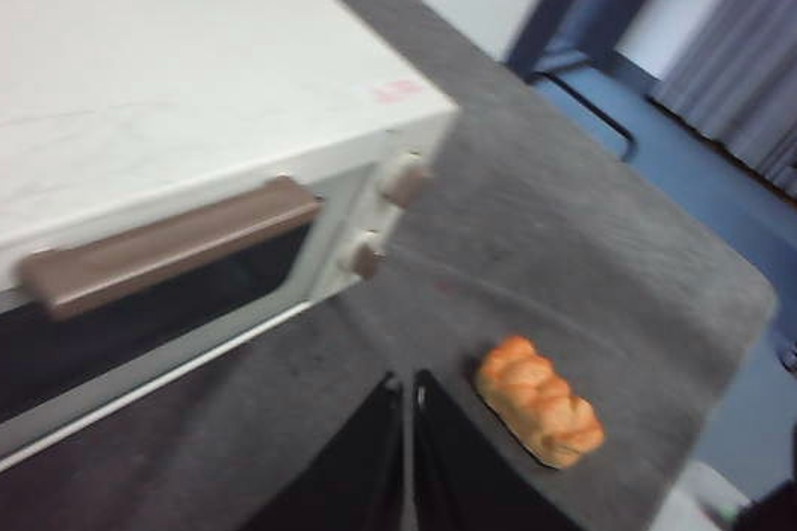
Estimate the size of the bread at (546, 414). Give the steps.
True size ≈ 10.3 cm
Edge pixels: (488, 353), (585, 454)
Size in the image = √((585 − 488)² + (454 − 353)²) = 140 px
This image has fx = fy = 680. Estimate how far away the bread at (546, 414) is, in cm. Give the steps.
Depth = focal length × true size / size in the image = 680 × 10.3 / 140 = 50.0 cm
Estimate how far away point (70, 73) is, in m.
0.314
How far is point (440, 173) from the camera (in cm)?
77.5
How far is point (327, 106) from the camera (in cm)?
38.3
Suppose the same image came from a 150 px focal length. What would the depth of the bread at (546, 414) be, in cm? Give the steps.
Depth = focal length × true size / size in the image = 150 × 10.3 / 140 = 11.0 cm
